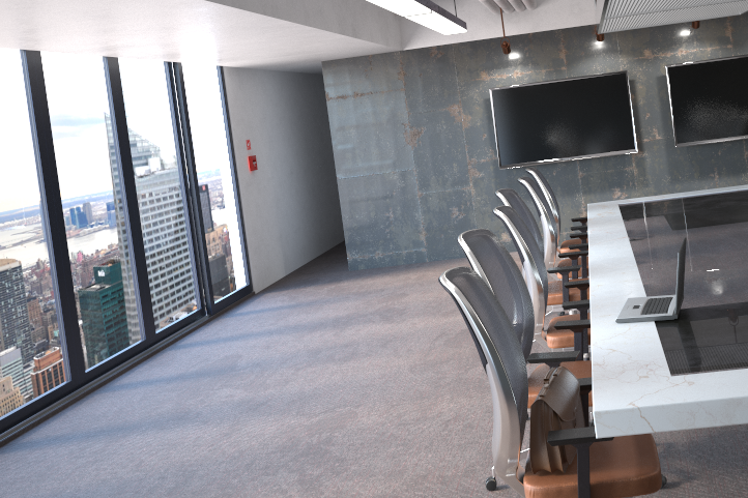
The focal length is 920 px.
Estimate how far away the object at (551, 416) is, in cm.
327.3
